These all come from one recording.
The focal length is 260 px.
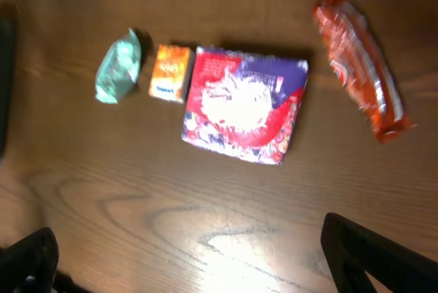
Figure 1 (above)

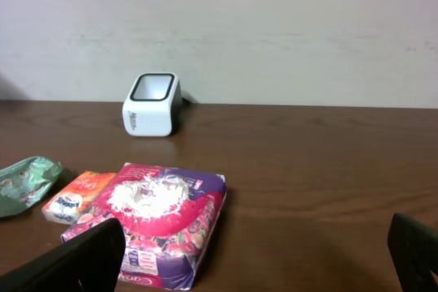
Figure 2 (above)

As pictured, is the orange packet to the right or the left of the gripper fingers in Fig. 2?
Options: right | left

left

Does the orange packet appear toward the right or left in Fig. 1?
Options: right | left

right

